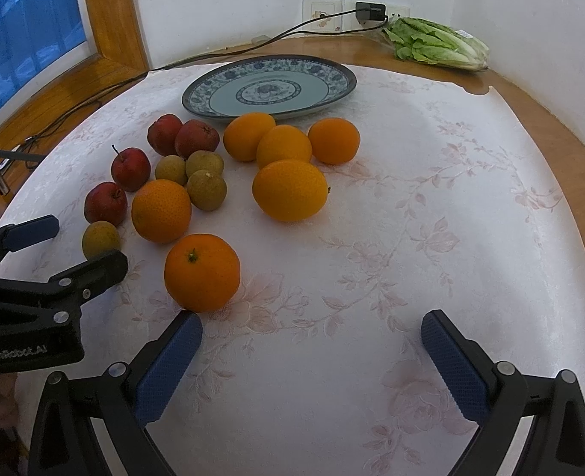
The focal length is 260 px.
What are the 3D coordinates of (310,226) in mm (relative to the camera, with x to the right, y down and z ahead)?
(10, -6, 145)

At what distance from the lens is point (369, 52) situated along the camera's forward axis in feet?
1.191

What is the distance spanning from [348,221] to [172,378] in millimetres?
117

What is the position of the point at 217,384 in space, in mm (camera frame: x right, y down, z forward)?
(-34, 63, 100)

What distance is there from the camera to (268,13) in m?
0.389

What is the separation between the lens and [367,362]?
10.2cm

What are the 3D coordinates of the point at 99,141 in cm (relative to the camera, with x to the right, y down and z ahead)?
(-22.7, -11.1, 23.2)

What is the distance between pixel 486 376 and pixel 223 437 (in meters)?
0.102

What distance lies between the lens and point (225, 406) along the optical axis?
94mm

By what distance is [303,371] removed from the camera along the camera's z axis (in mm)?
102

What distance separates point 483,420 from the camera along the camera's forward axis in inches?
1.81

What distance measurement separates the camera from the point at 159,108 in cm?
25.7

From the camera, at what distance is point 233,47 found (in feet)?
1.404

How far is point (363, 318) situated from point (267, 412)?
0.197 ft

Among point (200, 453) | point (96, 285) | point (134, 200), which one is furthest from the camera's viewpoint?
point (134, 200)

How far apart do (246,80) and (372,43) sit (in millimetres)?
331

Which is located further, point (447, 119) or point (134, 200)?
point (447, 119)

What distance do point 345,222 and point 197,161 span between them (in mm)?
100

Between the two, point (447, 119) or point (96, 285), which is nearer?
point (96, 285)

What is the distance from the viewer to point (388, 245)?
13.5cm

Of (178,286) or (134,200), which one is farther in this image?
(134,200)

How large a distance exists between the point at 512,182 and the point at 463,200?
6.6 centimetres

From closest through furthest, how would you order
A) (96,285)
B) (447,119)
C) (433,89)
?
(96,285)
(447,119)
(433,89)
